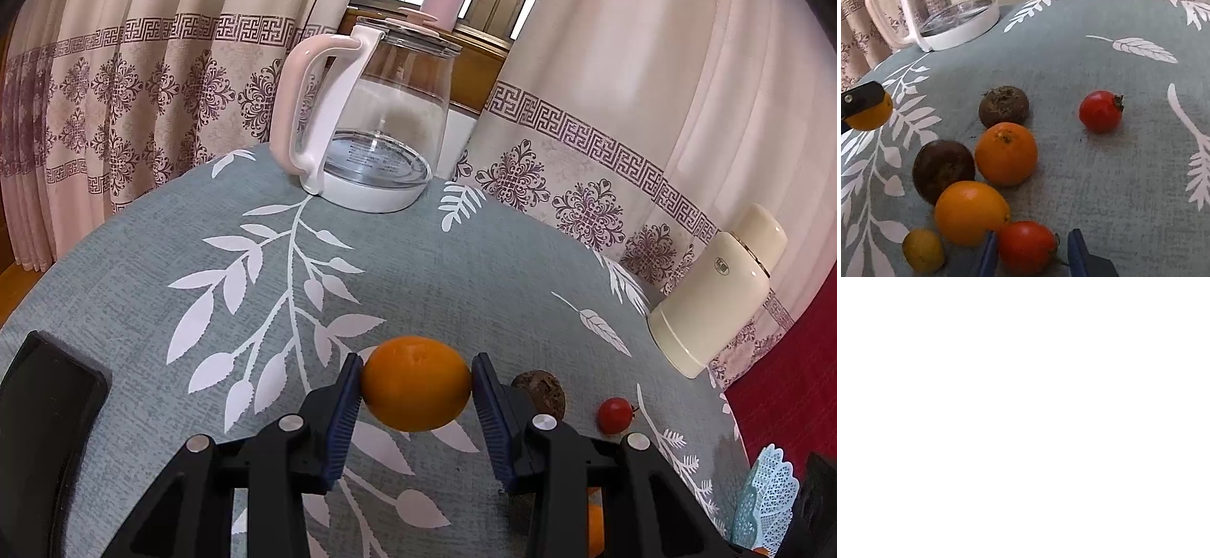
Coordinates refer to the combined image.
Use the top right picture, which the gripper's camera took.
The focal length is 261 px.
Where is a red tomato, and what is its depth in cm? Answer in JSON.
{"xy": [1026, 247], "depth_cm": 11.6}
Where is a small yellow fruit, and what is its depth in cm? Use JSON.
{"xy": [923, 250], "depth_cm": 12.7}
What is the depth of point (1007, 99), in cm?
19.2
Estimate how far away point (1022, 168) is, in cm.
15.3
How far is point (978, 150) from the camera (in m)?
0.155
